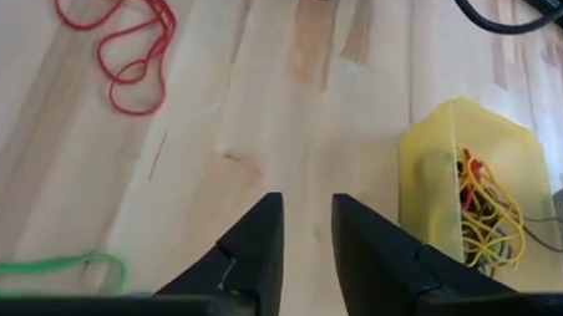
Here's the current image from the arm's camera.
nearer the camera? point 120,139 or point 176,8
point 120,139
Please estimate how far point 223,181 lies from point 182,144. I need it in mm. Leave out the unit.
38
What depth would a depth sensor at the camera report for point 182,144? I need it in mm. Leave out the unit.
282
In the actual world, point 120,139 is how far from point 176,8? I need it in mm. Leave out the unit.
120
Guess how far point 285,185 is from the lens. I need it in mm. Leave out the unit.
313
what is distance of point 219,279 to the camera
I need it in mm. Leave out the unit.
62
